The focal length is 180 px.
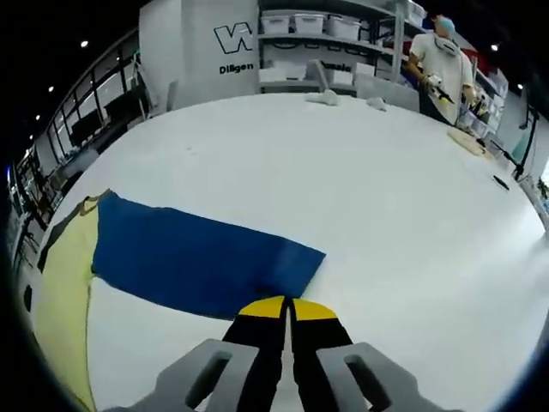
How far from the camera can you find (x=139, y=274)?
0.146m

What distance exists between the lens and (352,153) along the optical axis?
302 millimetres

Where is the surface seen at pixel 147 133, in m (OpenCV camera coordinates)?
(-0.548, -0.327, 0.513)

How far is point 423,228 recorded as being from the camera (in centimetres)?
18.2

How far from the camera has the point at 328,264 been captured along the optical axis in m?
0.160

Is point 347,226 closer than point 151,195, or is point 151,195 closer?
point 347,226

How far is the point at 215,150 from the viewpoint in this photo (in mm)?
321

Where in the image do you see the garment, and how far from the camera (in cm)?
[193, 266], 15.8 cm

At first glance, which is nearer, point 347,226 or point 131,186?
point 347,226

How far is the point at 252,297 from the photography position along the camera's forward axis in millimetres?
136

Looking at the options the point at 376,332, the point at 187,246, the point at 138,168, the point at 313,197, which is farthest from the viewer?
the point at 138,168

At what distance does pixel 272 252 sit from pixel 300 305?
7.1 centimetres

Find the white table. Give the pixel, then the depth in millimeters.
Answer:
[343,172], 260 millimeters

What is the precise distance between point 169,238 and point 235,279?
101 mm

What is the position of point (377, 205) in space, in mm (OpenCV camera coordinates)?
(119, -12, 210)

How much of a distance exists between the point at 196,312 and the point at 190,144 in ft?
1.210

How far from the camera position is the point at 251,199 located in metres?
0.222

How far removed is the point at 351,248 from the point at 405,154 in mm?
290

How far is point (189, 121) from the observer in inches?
20.01

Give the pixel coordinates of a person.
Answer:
[437, 60]
